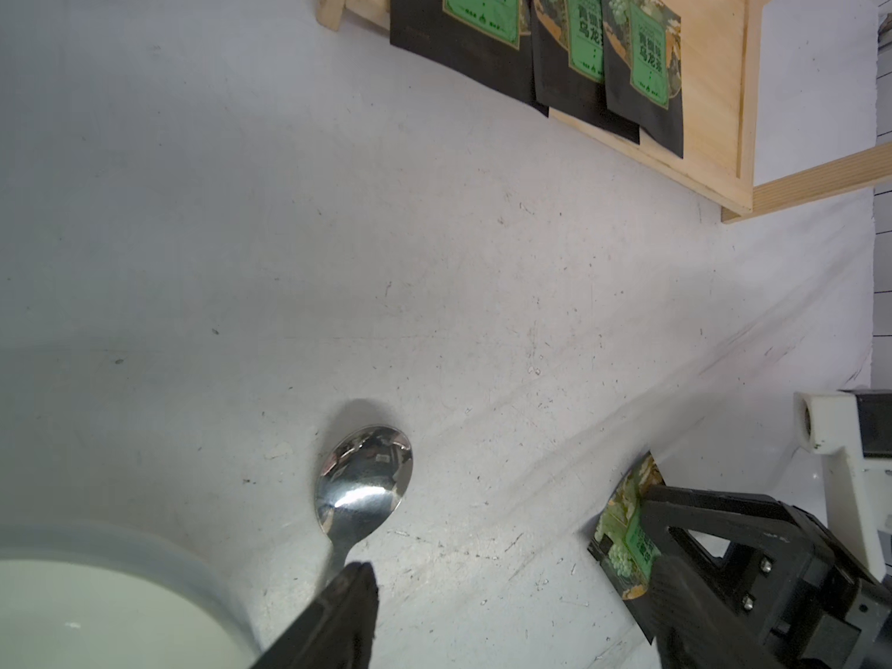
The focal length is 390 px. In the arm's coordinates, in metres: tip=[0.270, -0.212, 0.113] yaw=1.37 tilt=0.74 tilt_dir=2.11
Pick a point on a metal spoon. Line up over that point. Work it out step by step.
Metal spoon: pixel (367, 468)
Spot straight below the gripper: (396, 487)
Offset right in the picture: about -0.011 m
Offset up in the picture: about 0.009 m
Picture right, in the arm's axes = (cos(yaw), sin(yaw)) = (cos(1.37), sin(1.37)) = (0.199, 0.980)
Picture up, in the arm's axes = (-sin(yaw), cos(yaw)) = (-0.980, 0.199)
Move = offset right * picture right + offset up * picture up = -0.011 * (0.199, 0.980) + 0.009 * (-0.980, 0.199) = (-0.011, -0.009) m
Target = tip + move = (0.270, -0.212) + (-0.011, -0.009) = (0.259, -0.221) m
Length of the move = sqrt((-0.011)^2 + (-0.009)^2) = 0.014 m
Lined up already (within 0.02 m)? 0.014 < 0.02, so yes
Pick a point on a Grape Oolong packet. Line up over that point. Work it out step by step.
Grape Oolong packet: pixel (473, 35)
Spot straight below the gripper: (396, 487)
Offset right in the picture: about 0.031 m
Offset up in the picture: about 0.177 m
Picture right, in the arm's axes = (cos(yaw), sin(yaw)) = (cos(1.37), sin(1.37)) = (0.199, 0.980)
Picture up, in the arm's axes = (-sin(yaw), cos(yaw)) = (-0.980, 0.199)
Move = offset right * picture right + offset up * picture up = 0.031 * (0.199, 0.980) + 0.177 * (-0.980, 0.199) = (-0.167, 0.066) m
Target = tip + move = (0.270, -0.212) + (-0.167, 0.066) = (0.103, -0.146) m
Length of the move = sqrt((-0.167)^2 + 0.066^2) = 0.180 m
Lined up already (within 0.02 m)? 0.180 >= 0.02, so no
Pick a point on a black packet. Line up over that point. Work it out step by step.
Black packet: pixel (640, 23)
Spot straight below the gripper: (396, 487)
Offset right in the picture: about 0.141 m
Offset up in the picture: about 0.228 m
Picture right, in the arm's axes = (cos(yaw), sin(yaw)) = (cos(1.37), sin(1.37)) = (0.199, 0.980)
Picture up, in the arm's axes = (-sin(yaw), cos(yaw)) = (-0.980, 0.199)
Move = offset right * picture right + offset up * picture up = 0.141 * (0.199, 0.980) + 0.228 * (-0.980, 0.199) = (-0.195, 0.184) m
Target = tip + move = (0.270, -0.212) + (-0.195, 0.184) = (0.075, -0.028) m
Length of the move = sqrt((-0.195)^2 + 0.184^2) = 0.268 m
Lined up already (within 0.02 m)? 0.268 >= 0.02, so no
